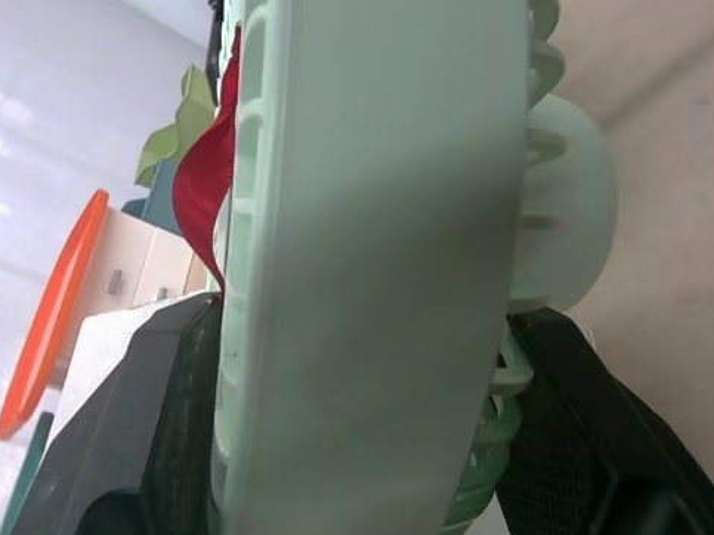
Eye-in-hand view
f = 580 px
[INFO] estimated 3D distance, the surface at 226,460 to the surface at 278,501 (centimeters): 0.8
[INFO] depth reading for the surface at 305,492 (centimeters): 6.3
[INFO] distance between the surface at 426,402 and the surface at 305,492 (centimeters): 1.7
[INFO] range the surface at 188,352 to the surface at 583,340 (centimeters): 5.2
